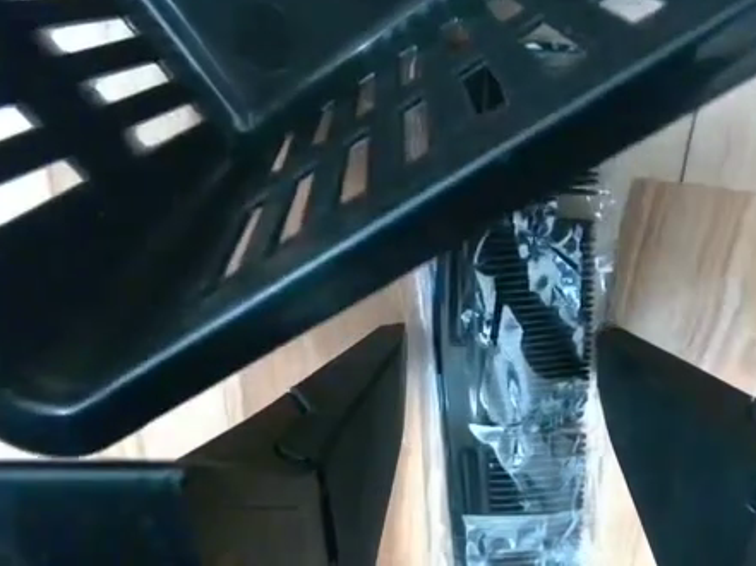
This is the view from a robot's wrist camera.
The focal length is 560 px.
(1) In the image from the wrist camera, what shift lines the gripper up on the black basket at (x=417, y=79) (centimeters)?
Solution: left by 1.4 / up by 5.3
